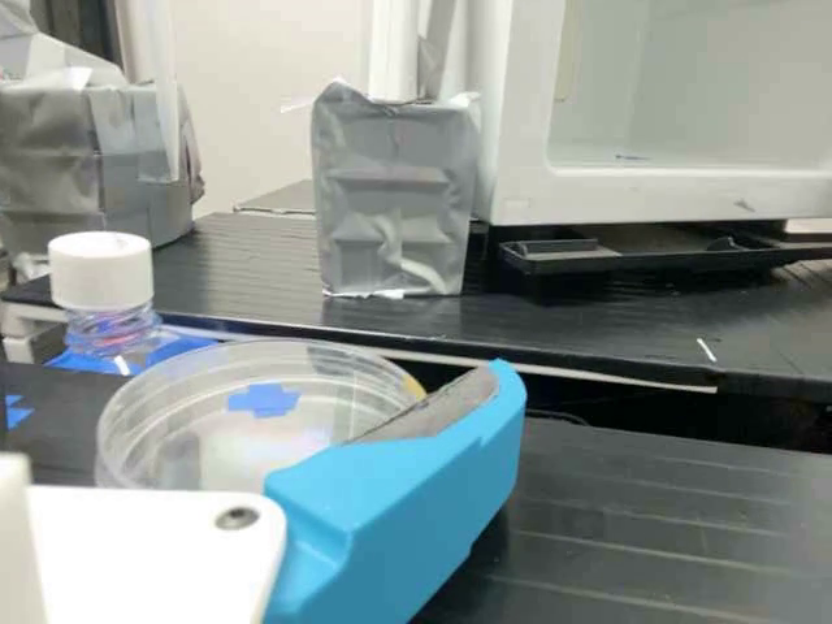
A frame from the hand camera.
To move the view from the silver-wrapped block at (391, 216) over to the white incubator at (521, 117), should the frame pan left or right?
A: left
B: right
B
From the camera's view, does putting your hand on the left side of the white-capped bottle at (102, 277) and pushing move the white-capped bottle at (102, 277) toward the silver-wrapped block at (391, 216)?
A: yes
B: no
A
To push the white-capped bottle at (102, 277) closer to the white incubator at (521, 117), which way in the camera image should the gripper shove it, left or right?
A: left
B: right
B
